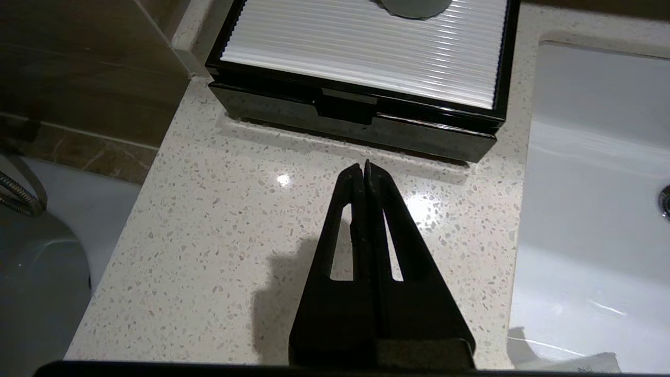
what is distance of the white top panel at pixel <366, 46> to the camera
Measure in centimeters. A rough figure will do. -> 25 cm.
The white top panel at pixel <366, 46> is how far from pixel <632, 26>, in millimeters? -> 266 mm.
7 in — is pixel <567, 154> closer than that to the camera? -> No.
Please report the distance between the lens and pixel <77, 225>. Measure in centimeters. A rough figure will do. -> 55 cm.
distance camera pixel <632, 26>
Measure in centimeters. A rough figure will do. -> 31 cm.
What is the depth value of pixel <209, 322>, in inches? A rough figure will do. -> 10 in.
